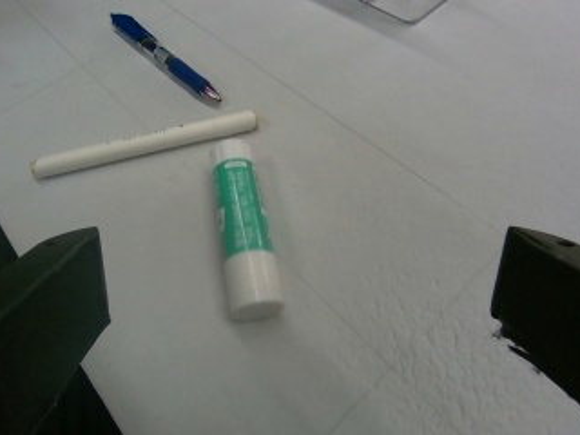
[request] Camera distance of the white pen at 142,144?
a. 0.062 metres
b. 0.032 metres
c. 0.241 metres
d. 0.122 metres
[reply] c. 0.241 metres
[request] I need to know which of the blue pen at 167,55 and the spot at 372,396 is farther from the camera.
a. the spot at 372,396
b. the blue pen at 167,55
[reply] b. the blue pen at 167,55
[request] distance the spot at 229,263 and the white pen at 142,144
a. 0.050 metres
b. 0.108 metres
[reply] b. 0.108 metres
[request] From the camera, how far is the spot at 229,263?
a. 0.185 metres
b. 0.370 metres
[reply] a. 0.185 metres
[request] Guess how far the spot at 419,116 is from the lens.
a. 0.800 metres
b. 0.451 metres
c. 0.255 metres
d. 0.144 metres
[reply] c. 0.255 metres
